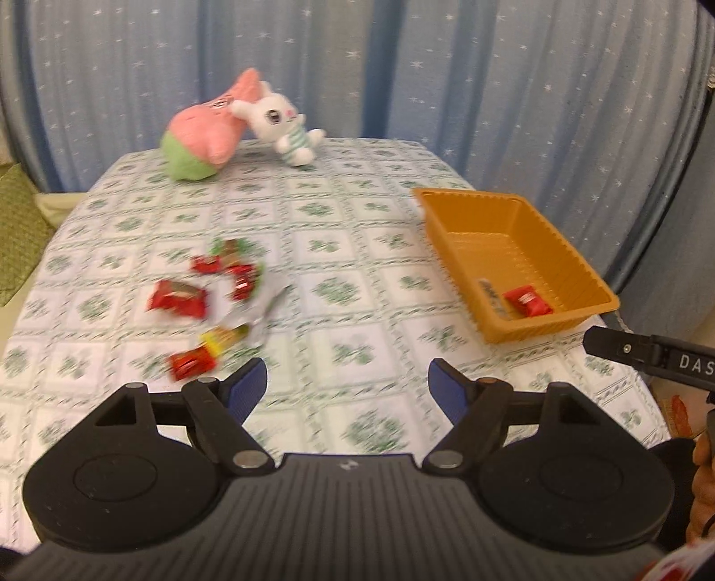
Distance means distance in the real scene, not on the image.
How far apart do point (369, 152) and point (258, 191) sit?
30.9 cm

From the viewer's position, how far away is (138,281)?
1.159 feet

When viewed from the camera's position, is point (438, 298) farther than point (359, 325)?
Yes

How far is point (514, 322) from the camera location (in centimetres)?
28.1

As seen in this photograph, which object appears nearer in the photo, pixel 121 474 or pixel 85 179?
pixel 121 474

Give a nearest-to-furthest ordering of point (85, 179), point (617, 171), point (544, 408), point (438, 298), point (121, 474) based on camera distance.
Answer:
1. point (121, 474)
2. point (544, 408)
3. point (438, 298)
4. point (617, 171)
5. point (85, 179)

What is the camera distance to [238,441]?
6.6 centimetres

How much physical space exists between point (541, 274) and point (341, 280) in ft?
0.978

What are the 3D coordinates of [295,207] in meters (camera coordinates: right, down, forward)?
(-0.082, -0.116, 0.497)

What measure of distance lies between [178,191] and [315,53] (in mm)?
506

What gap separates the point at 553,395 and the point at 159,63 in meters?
1.054

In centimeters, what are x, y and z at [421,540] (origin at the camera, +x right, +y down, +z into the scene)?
(1.1, 4.1, 4.0)

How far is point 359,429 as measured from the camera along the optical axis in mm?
259

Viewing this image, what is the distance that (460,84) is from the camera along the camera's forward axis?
0.767 m

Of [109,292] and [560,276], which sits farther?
[560,276]

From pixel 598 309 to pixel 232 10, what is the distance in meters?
0.966

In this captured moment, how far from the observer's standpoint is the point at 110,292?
1.091ft

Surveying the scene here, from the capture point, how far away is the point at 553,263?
0.417 meters

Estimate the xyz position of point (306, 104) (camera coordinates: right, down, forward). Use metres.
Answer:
(-0.113, -0.477, 0.800)

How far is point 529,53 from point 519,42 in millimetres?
41

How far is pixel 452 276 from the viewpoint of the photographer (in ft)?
1.314

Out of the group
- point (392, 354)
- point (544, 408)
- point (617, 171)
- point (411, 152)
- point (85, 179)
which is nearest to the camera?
point (544, 408)

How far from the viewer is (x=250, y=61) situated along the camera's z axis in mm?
700
